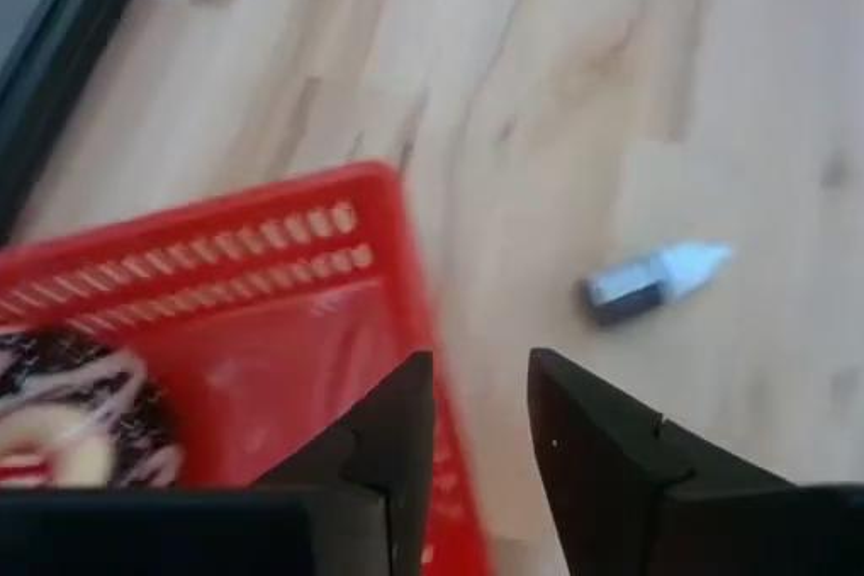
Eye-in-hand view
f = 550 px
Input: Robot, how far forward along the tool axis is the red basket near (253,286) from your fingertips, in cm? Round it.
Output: 8 cm
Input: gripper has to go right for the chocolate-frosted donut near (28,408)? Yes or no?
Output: no
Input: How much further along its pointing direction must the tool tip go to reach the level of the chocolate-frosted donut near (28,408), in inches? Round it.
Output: 1 in
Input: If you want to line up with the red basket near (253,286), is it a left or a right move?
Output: left
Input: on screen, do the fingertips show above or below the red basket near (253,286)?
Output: below
